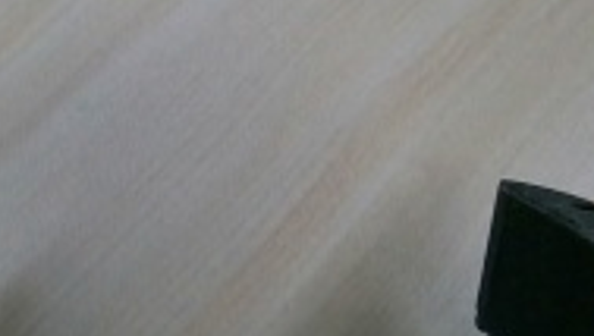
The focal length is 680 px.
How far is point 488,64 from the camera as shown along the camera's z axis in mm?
144

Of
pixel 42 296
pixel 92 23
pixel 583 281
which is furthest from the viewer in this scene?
pixel 92 23

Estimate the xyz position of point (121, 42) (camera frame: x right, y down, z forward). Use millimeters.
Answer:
(-35, -25, 132)

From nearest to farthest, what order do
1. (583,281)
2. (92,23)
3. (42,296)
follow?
(583,281) < (42,296) < (92,23)

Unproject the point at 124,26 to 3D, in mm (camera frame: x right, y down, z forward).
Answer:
(-35, -28, 133)

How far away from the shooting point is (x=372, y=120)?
13.5 cm

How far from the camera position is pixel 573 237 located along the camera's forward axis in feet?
0.286

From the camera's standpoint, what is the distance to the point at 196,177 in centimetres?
12.4

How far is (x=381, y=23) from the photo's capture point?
0.471ft

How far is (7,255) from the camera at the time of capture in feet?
0.369

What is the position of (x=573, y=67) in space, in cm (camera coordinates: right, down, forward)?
(5.2, -2.0, 14.7)

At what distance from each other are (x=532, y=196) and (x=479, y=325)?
1.37 inches

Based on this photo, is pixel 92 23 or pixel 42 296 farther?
pixel 92 23

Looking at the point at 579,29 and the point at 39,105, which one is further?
the point at 579,29

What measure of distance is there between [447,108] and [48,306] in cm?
8.3

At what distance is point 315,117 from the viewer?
0.133 meters

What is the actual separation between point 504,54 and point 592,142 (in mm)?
23

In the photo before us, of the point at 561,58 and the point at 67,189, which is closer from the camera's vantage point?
the point at 67,189

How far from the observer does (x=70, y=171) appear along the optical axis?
120 millimetres

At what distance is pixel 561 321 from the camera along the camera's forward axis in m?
0.089

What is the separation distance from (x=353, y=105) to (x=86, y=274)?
2.35 inches
